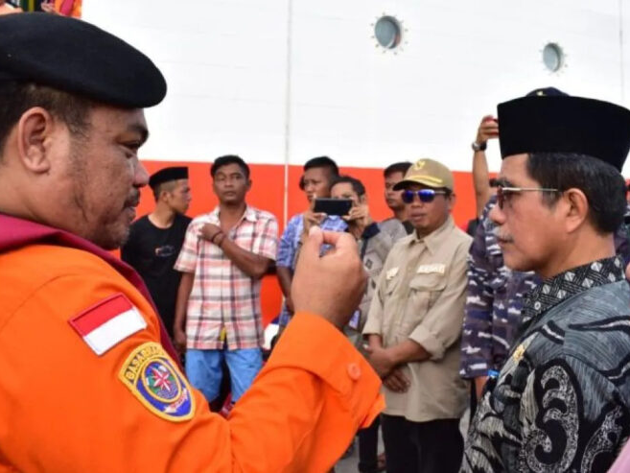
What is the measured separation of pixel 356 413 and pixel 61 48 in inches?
33.0

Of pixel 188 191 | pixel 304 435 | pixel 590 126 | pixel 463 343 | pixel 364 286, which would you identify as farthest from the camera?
pixel 188 191

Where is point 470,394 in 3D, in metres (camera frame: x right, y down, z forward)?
(0.82, 0.84, 3.64)

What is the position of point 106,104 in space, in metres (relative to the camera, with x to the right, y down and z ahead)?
(-0.37, -0.24, 1.26)

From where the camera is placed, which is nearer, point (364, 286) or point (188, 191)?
point (364, 286)

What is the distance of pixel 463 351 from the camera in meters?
3.37

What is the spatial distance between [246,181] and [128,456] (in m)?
3.93

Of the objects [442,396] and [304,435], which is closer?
[304,435]

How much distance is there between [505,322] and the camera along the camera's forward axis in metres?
3.21

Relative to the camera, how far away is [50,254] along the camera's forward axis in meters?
1.12

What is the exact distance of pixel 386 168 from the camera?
5.72 m

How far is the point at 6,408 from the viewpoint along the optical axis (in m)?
1.00

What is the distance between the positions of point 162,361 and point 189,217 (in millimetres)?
4175

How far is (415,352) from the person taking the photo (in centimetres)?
348

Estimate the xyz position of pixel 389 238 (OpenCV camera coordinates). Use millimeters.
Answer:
(496, 13, 4587)

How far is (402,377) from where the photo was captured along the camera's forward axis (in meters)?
3.56

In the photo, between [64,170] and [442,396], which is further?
[442,396]

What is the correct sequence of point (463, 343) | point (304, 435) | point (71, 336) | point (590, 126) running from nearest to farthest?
point (71, 336)
point (304, 435)
point (590, 126)
point (463, 343)

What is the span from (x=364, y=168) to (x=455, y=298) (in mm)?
2693

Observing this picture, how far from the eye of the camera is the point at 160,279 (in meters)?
4.89

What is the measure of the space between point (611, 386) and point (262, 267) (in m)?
3.25

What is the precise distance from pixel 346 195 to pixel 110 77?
3543mm

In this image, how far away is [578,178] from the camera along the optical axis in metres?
1.76
